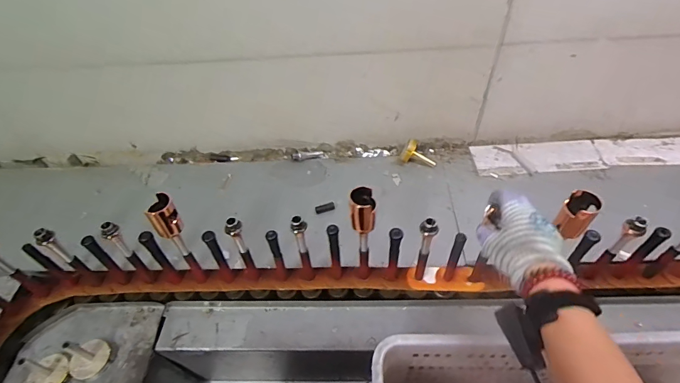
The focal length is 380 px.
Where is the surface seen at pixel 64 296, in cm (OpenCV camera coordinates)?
(-56.8, 21.6, 78.7)

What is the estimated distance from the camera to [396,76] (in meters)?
0.827

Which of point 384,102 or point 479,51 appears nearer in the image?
point 479,51

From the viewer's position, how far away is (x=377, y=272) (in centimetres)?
72.7

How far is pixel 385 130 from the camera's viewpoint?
3.189ft

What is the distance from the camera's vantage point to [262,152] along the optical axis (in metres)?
1.028

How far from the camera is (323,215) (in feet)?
2.925

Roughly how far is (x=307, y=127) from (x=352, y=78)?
0.191 meters

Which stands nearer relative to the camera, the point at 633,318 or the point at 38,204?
the point at 633,318

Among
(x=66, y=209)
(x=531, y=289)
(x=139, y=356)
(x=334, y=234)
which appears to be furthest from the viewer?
(x=66, y=209)

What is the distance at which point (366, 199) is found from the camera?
582 mm

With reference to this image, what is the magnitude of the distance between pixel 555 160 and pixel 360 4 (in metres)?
0.612

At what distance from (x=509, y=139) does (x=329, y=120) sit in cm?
46.7

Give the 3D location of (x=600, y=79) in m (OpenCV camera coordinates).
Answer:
(0.584, -0.252, 0.857)

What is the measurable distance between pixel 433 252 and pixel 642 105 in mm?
648

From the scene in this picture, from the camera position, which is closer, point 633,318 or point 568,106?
point 633,318

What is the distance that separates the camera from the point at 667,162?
928mm

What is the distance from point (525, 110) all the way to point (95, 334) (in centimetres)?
105.9

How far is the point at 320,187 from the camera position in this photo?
0.944 m

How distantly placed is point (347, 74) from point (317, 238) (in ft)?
1.226

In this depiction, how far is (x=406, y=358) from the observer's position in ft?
2.028

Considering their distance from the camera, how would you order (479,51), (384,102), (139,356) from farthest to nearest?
(384,102) > (479,51) > (139,356)

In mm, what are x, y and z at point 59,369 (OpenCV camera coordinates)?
(-509, 322, 691)
